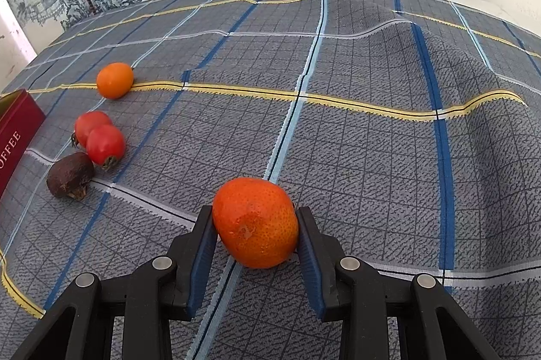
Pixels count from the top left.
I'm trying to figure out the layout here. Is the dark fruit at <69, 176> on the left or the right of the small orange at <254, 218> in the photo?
Left
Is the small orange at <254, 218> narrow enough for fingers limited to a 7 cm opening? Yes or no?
Yes
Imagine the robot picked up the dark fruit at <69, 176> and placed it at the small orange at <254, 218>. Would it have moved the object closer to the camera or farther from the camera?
Closer
